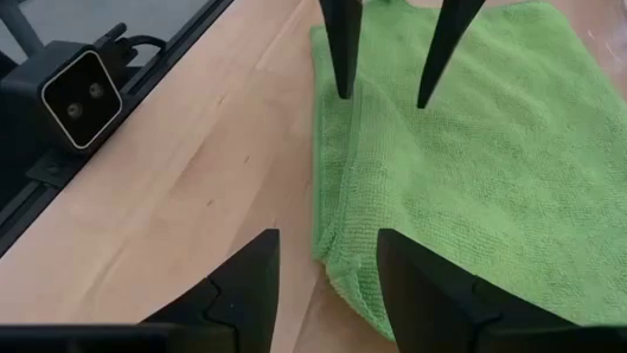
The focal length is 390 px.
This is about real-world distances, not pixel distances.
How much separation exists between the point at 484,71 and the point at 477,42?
0.118 ft

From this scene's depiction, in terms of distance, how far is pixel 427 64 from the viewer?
18.5 centimetres

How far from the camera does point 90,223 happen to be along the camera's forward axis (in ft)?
0.637

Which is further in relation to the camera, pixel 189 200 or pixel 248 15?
pixel 248 15

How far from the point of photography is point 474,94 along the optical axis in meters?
0.262

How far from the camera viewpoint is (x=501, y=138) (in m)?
0.235

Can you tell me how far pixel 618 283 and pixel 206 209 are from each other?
19.8 centimetres

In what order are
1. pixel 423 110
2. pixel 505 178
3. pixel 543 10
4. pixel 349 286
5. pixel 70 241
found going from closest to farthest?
pixel 349 286 → pixel 70 241 → pixel 505 178 → pixel 423 110 → pixel 543 10

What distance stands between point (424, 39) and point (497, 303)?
0.906 ft

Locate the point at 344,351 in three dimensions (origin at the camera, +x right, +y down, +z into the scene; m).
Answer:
(0.013, 0.074, 0.163)

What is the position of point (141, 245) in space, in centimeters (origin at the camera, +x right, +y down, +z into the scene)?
(-8.6, 3.5, 18.8)

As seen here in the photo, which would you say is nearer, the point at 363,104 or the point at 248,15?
the point at 363,104

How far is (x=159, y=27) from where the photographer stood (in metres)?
0.308

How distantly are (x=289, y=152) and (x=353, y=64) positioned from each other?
0.210 feet

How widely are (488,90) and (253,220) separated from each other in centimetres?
18.2

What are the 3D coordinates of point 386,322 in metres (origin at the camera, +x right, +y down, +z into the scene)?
(0.030, 0.060, 0.158)

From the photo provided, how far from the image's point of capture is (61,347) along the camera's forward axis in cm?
3.4

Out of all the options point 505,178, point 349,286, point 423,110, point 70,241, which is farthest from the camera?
point 423,110

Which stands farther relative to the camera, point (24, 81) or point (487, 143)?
point (487, 143)

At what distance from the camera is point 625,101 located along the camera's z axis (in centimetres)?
27.3

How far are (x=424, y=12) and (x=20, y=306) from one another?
34.2 cm

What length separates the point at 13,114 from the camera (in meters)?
0.189

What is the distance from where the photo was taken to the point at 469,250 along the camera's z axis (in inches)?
7.26
